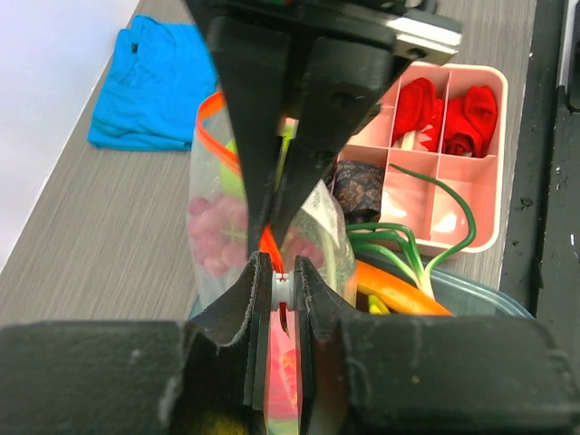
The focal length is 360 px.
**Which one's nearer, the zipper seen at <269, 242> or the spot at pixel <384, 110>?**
zipper seen at <269, 242>

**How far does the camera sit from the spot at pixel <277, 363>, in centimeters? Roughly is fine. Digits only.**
19

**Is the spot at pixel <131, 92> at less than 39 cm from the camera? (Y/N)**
N

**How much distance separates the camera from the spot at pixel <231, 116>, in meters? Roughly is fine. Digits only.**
0.12

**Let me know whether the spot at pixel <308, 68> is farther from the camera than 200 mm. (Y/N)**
N

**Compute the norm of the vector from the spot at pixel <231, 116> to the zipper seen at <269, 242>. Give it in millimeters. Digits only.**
65

